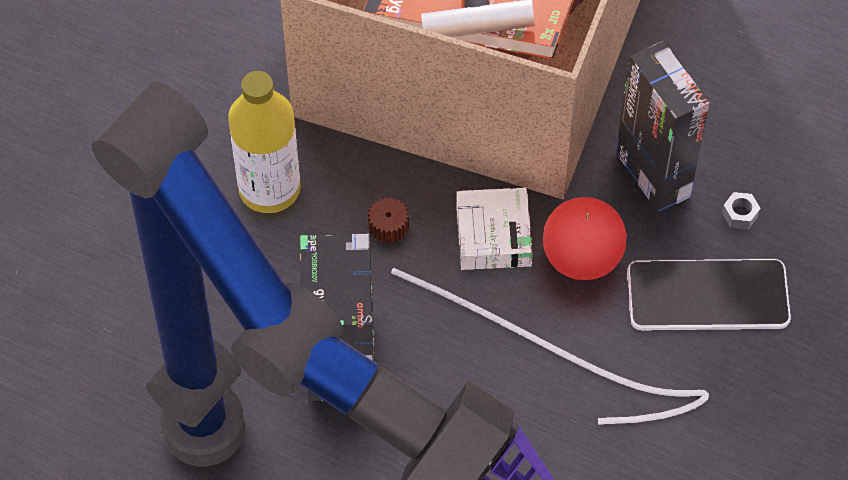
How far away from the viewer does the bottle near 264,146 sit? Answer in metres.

2.15

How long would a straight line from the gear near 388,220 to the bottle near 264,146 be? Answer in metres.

0.16

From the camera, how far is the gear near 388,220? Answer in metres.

2.23

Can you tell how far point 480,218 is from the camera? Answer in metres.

2.22

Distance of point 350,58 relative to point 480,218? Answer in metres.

0.21

